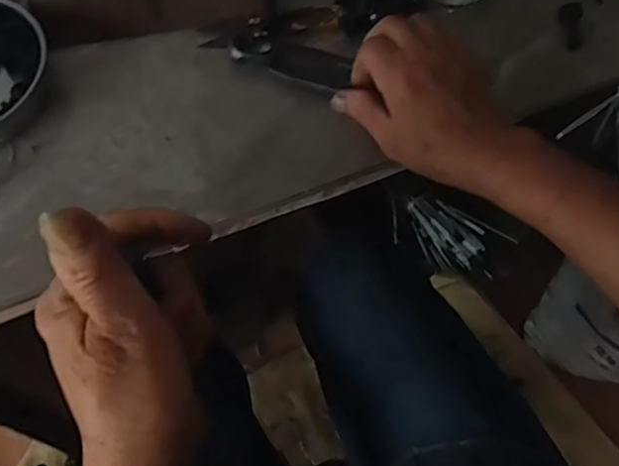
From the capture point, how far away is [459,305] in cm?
119.1

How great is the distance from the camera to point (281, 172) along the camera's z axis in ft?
1.33

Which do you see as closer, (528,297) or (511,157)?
(511,157)

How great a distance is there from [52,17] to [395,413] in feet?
1.40

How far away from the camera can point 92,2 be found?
1.442ft

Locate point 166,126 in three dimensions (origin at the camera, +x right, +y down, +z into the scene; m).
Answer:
(-0.101, -0.076, 0.417)

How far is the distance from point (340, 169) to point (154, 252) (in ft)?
0.59

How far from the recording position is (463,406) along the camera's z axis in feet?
1.69

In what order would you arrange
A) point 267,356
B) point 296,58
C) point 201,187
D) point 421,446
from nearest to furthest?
point 201,187 → point 296,58 → point 421,446 → point 267,356

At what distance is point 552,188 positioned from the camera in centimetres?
34.7

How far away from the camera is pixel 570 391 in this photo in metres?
1.14

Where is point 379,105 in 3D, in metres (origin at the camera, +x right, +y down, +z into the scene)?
(0.048, -0.086, 0.396)

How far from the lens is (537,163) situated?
1.167 ft

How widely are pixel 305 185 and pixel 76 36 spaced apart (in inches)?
8.51

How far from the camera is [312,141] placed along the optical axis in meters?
0.41

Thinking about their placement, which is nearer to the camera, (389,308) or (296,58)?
(296,58)

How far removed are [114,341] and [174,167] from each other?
189 mm

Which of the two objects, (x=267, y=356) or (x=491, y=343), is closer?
(x=267, y=356)

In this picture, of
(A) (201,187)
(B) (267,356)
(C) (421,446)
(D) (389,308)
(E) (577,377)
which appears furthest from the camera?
(E) (577,377)

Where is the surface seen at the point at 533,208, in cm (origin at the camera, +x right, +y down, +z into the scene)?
(13.5, -1.5, 35.7)

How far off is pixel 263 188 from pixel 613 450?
3.342ft

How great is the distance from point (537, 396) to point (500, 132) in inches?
37.19

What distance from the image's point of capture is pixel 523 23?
0.48 metres
